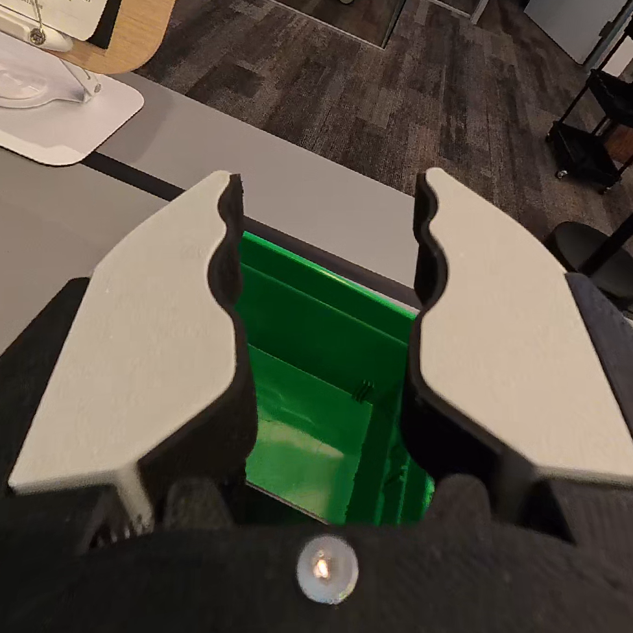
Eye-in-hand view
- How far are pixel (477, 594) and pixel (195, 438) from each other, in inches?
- Just about 1.5 in.
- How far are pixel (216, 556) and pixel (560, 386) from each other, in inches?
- Just about 1.9 in.
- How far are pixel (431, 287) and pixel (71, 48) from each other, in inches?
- Just about 15.9 in.
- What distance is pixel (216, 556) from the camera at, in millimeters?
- About 58 mm.
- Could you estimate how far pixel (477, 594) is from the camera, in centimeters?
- I'd say 5.4 cm.
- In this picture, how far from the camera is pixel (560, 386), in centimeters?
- Close to 7.5 cm.
